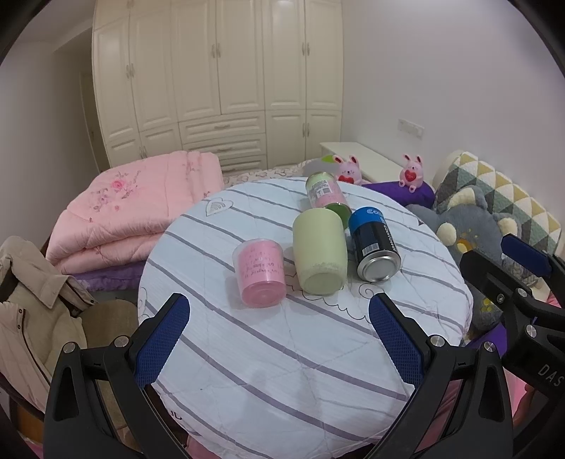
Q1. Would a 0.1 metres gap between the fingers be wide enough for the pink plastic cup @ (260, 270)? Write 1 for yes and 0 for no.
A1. 1

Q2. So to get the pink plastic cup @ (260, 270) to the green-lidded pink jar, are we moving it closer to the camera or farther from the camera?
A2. farther

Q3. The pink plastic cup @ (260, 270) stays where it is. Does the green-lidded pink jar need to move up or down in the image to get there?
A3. down

